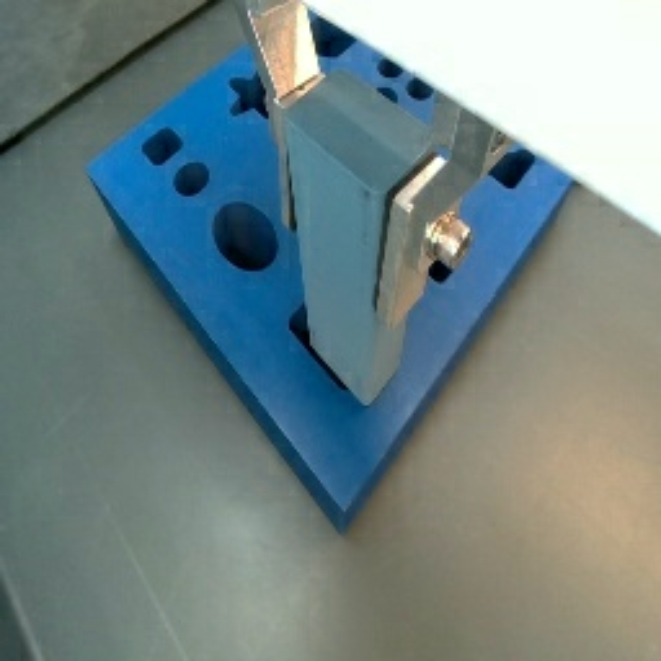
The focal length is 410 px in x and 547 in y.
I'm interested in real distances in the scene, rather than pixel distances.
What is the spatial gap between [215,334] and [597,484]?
21.5cm

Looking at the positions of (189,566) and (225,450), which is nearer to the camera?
(189,566)

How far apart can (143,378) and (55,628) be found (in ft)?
0.345

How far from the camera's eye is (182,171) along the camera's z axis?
0.836ft

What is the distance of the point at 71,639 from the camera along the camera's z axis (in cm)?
19.7

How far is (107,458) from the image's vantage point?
232 mm

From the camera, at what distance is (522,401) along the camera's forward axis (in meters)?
0.240

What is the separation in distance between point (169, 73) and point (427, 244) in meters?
0.342

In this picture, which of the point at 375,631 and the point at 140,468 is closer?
the point at 375,631

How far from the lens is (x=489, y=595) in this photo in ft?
0.658

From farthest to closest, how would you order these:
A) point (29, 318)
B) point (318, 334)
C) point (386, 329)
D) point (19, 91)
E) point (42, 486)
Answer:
1. point (19, 91)
2. point (29, 318)
3. point (42, 486)
4. point (318, 334)
5. point (386, 329)

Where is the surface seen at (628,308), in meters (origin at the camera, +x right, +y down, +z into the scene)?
(0.202, -0.012, 0.264)

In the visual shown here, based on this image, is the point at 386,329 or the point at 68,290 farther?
the point at 68,290

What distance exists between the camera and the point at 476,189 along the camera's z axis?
241 millimetres

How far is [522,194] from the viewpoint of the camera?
23.9 cm

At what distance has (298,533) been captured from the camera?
0.701 feet

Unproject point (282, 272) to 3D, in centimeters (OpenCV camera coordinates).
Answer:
(-2.2, -2.5, 22.0)

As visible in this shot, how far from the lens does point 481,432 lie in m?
0.233

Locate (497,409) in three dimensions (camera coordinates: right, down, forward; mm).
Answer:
(103, 34, 238)

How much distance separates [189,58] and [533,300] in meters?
0.338

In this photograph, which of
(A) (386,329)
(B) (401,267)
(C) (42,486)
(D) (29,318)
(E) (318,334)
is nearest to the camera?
(B) (401,267)

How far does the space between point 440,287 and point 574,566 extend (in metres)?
0.127

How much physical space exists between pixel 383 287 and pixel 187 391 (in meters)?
0.157
